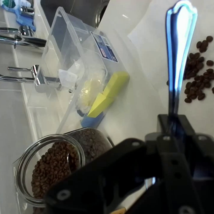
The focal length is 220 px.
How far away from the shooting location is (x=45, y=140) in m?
0.431

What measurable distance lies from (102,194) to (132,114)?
0.358 metres

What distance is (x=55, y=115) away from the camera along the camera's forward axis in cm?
74.2

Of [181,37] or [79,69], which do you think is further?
[79,69]

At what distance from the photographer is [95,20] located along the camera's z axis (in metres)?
0.905

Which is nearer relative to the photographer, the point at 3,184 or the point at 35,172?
the point at 35,172

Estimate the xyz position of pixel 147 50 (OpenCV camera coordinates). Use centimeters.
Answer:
(7.7, -10.6, 40.6)

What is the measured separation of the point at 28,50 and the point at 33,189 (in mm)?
602

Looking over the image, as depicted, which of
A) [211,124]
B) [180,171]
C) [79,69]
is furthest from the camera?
[79,69]

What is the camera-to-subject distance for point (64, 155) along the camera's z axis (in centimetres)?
46.2

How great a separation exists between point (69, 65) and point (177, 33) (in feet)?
1.559

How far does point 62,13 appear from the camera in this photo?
0.447 metres

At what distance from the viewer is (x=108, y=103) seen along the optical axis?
0.493 metres

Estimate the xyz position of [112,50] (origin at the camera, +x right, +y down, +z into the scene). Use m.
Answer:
(0.014, -0.125, 0.486)

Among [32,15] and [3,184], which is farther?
[32,15]

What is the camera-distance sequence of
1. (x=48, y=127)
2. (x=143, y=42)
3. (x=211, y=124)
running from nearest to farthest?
(x=211, y=124) < (x=143, y=42) < (x=48, y=127)

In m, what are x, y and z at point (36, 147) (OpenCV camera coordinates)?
(-0.135, 0.078, 0.439)

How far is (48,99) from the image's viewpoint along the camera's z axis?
2.512 feet

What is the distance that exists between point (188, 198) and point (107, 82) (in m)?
0.397

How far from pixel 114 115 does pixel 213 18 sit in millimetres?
283

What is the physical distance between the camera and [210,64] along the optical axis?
293mm

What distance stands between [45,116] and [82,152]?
1.248 ft

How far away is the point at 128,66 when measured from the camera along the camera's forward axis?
1.492 feet
